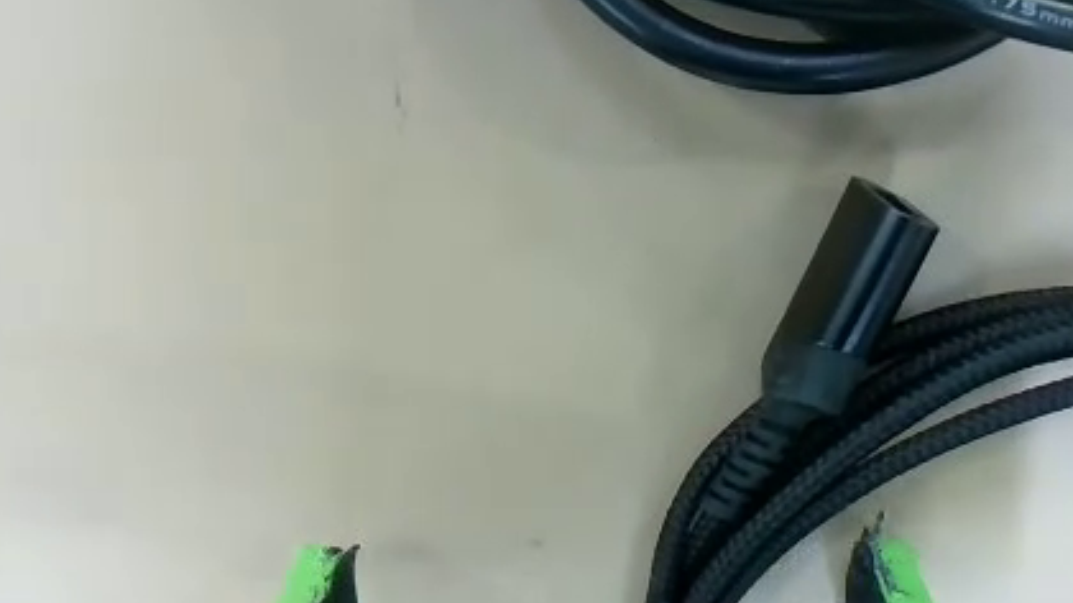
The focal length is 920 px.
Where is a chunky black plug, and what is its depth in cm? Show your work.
Pixel: (877, 238)
Edge pixels: (794, 406), (898, 198)
Size in pixels = √((898 − 794)² + (406 − 198)²) = 233 px
Real size ≈ 3.2 cm
Distance = focal length × real size ÷ size in pixels = 920 × 3.2 ÷ 233 = 12.6 cm
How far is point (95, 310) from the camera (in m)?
0.146
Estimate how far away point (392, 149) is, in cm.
13.4
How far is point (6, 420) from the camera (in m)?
0.154
